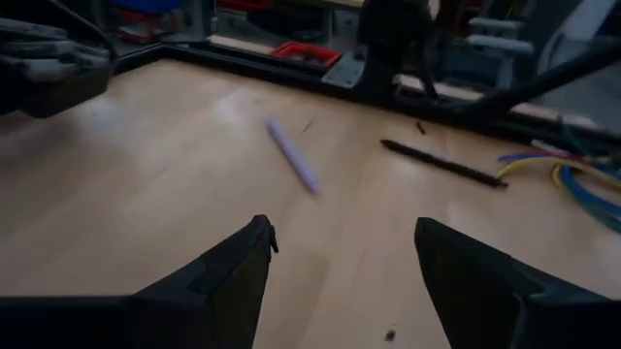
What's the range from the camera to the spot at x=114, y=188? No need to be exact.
27cm

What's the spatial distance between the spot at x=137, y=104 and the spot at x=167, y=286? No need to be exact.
40cm

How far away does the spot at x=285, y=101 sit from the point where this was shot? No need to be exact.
45cm

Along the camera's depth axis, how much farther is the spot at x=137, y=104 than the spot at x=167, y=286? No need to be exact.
33cm

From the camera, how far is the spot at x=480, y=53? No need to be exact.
146cm

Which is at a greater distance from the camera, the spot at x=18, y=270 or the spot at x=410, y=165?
the spot at x=410, y=165

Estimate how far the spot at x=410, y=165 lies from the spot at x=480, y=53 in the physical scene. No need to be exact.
142cm

